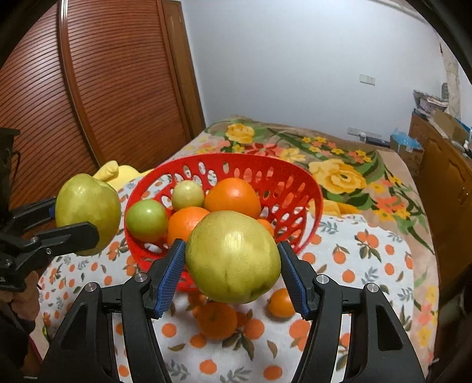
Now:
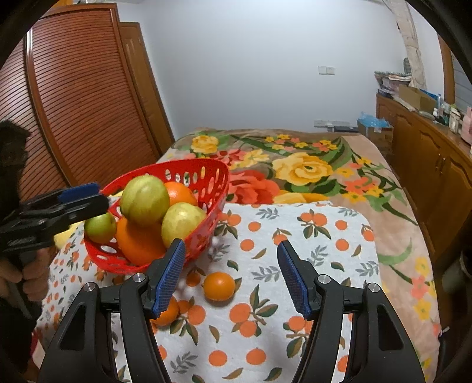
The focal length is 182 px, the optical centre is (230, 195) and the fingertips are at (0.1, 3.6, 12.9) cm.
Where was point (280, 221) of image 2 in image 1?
[339, 237]
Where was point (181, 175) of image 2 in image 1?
[241, 169]
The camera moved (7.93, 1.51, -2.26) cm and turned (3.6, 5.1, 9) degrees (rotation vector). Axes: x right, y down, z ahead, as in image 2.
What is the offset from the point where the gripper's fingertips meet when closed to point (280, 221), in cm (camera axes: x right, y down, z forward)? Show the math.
In image 1: (339, 237)
Lens distortion: too large to triangulate
Depth ≈ 27.5 cm
Right of the camera ≈ 7.8 cm
Down from the camera ≈ 4.0 cm
From the fingertips = (right, down, depth) - fingertips = (7.8, 4.0, 27.5) - (0.1, 3.6, 12.9) = (7.7, 0.4, 14.6) cm
Between the fingers? no
